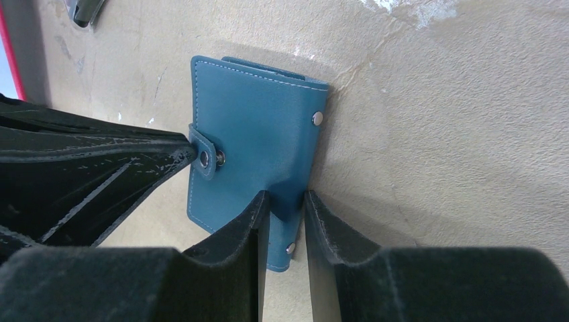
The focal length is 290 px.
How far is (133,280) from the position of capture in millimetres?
32

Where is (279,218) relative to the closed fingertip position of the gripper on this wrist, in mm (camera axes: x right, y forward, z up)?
(-4, 3, -12)

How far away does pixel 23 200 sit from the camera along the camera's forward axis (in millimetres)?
117

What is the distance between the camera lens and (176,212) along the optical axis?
0.783 feet

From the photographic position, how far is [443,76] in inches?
4.18

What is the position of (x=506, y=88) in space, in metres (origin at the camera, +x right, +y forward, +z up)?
(0.072, 0.096, 0.026)

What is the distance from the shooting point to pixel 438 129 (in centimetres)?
11.1

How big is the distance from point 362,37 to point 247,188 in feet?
0.304

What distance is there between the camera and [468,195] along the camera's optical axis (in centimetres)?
10.9

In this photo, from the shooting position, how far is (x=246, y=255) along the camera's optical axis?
2.92 inches

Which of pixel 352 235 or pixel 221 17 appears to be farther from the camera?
pixel 221 17

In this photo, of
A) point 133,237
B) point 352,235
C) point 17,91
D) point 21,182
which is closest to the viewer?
point 352,235

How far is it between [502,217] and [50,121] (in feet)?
0.601

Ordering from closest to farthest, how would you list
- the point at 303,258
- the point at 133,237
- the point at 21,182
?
the point at 21,182, the point at 303,258, the point at 133,237

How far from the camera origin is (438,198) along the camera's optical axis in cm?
11.6

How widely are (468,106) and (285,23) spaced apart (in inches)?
3.54

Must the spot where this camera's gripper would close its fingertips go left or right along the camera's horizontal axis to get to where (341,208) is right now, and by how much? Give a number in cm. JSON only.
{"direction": "right", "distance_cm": 2.7}

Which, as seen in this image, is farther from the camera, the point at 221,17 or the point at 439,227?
the point at 221,17

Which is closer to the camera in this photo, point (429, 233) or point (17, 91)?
point (429, 233)

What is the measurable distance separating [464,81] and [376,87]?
3.2 centimetres

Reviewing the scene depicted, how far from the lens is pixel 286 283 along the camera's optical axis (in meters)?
0.178

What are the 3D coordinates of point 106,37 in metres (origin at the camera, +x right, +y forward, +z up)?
(-0.158, 0.247, 0.110)

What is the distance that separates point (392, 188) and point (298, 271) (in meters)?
0.078

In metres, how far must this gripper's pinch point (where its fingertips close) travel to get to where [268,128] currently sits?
0.036

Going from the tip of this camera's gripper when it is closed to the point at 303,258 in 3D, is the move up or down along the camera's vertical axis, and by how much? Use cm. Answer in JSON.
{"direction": "down", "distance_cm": 3.7}

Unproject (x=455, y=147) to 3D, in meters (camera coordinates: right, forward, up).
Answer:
(0.062, 0.108, 0.007)
